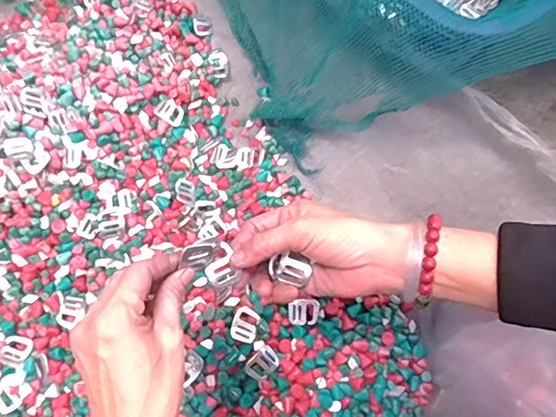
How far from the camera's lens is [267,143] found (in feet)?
1.948

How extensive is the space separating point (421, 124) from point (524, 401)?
12.64 inches

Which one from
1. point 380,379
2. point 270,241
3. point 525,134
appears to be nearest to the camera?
point 270,241

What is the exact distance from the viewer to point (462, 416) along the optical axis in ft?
1.452

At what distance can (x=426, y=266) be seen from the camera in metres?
0.335

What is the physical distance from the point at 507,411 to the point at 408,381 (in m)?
0.098

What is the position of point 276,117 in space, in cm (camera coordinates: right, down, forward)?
(-0.2, -11.0, 59.6)

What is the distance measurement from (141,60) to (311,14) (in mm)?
212

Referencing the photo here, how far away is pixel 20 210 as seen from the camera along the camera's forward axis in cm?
50.7

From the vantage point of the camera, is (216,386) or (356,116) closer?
(216,386)

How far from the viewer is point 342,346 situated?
20.04 inches

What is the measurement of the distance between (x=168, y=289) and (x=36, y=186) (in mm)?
262

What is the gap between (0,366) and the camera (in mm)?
516

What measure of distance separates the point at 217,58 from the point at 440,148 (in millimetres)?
296

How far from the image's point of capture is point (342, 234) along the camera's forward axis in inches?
13.50

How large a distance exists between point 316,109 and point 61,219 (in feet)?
0.985

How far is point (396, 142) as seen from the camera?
1.955 feet

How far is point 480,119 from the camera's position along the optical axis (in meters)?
0.575

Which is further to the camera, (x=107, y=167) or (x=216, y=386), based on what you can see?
(x=107, y=167)

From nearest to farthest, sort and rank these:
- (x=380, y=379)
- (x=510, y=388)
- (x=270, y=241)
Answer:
1. (x=270, y=241)
2. (x=510, y=388)
3. (x=380, y=379)

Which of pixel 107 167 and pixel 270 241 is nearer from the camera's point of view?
pixel 270 241

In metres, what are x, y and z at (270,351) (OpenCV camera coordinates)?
(-0.008, 0.143, 0.494)

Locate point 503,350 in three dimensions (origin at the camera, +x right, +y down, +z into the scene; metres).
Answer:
(0.216, 0.136, 0.474)
